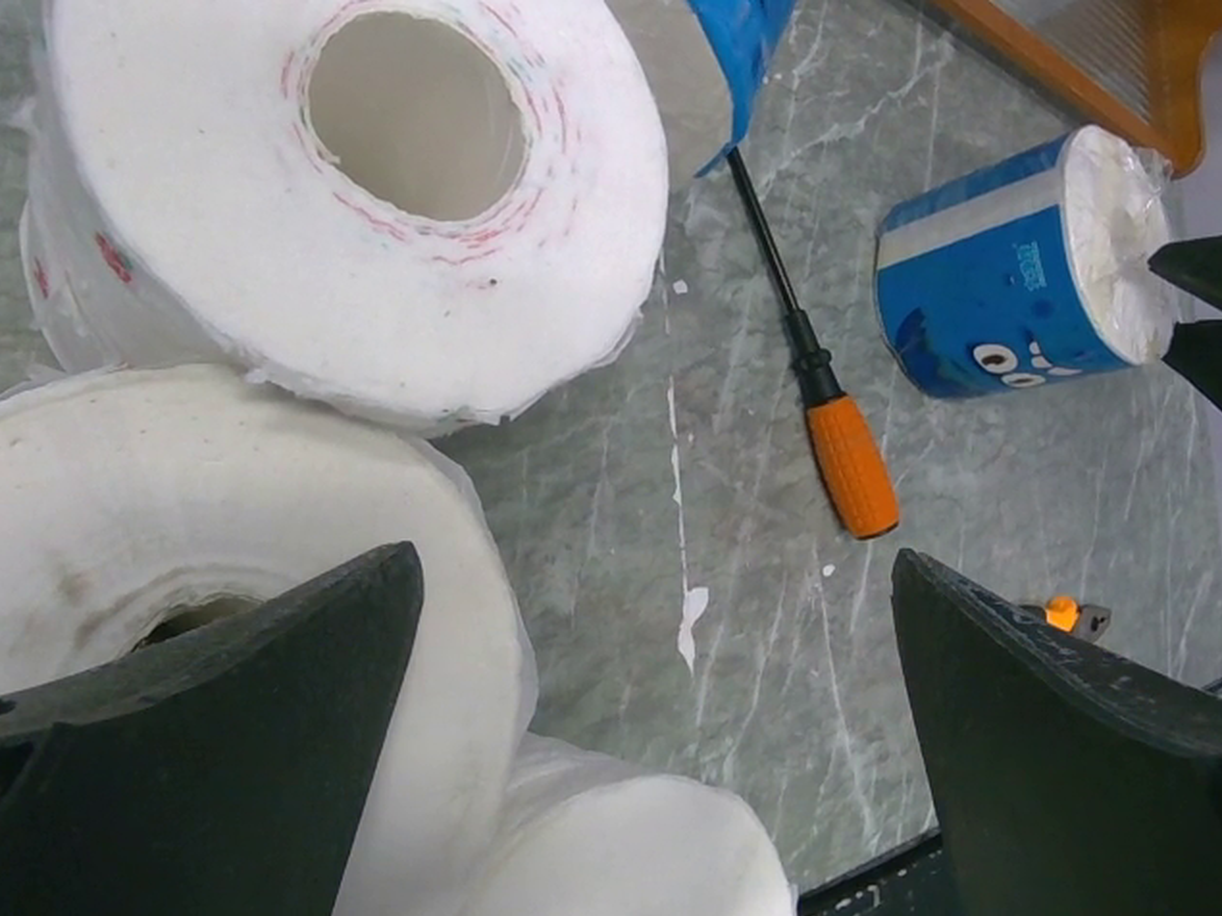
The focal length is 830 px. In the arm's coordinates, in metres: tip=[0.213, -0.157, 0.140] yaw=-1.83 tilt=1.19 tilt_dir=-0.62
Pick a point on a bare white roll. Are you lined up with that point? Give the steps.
Bare white roll: at (349, 181)
Where the gripper would land, going straight down: (373, 579)
Error right in the image ≈ -0.054 m
Error up in the image ≈ 0.061 m
Image right, in the arm's axes = (cos(yaw), sin(yaw)) = (cos(-1.83), sin(-1.83)) = (-0.256, -0.967)
Image up, in the arm's axes = (-sin(yaw), cos(yaw)) = (0.967, -0.256)
Move = error right × image right + error up × image up = -0.054 × (-0.256, -0.967) + 0.061 × (0.967, -0.256) = (0.073, 0.037) m
Goal = tip + move = (0.213, -0.157) + (0.073, 0.037) = (0.286, -0.120) m
Distance to move = √(0.073² + 0.037²) = 0.082 m
Lined up (within 0.02 m)? 0.082 ≥ 0.02, so no
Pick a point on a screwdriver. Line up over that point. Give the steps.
Screwdriver: at (859, 485)
Where the gripper would land, going straight down: (373, 579)
Error right in the image ≈ 0.202 m
Error up in the image ≈ 0.046 m
Image right, in the arm's axes = (cos(yaw), sin(yaw)) = (cos(-1.83), sin(-1.83)) = (-0.256, -0.967)
Image up, in the arm's axes = (-sin(yaw), cos(yaw)) = (0.967, -0.256)
Move = error right × image right + error up × image up = 0.202 × (-0.256, -0.967) + 0.046 × (0.967, -0.256) = (-0.007, -0.207) m
Goal = tip + move = (0.213, -0.157) + (-0.007, -0.207) = (0.206, -0.364) m
Distance to move = √((-0.007)² + (-0.207)²) = 0.207 m
Lined up already (within 0.02 m)? 0.207 ≥ 0.02, so no
